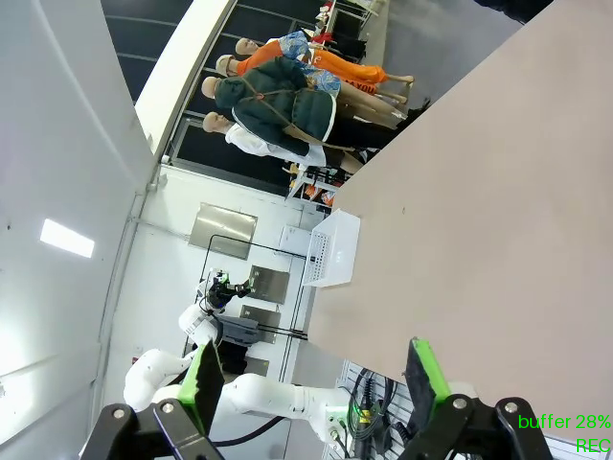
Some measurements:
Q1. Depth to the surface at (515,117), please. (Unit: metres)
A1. 0.44 meters

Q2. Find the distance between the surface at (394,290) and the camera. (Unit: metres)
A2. 0.71 meters

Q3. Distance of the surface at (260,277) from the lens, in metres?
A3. 4.15 meters

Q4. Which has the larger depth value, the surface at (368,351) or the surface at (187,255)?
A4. the surface at (187,255)

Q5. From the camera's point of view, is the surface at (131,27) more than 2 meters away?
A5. yes

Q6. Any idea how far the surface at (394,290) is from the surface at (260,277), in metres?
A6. 3.54 meters

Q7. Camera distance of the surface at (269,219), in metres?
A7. 4.31 meters

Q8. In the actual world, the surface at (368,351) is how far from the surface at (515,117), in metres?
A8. 0.56 meters

